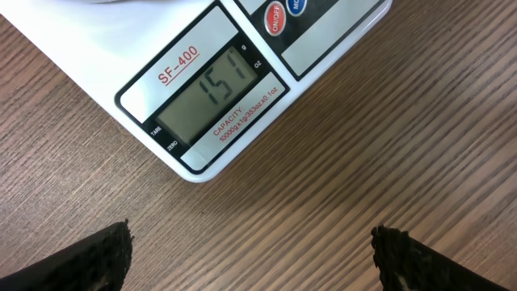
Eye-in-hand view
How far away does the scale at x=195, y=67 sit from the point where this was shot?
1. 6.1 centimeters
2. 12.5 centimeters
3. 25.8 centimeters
2. 12.5 centimeters

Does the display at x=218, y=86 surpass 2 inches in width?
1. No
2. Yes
1. No

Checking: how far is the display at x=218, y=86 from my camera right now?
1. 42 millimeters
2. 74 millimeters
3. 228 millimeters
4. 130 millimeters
4. 130 millimeters

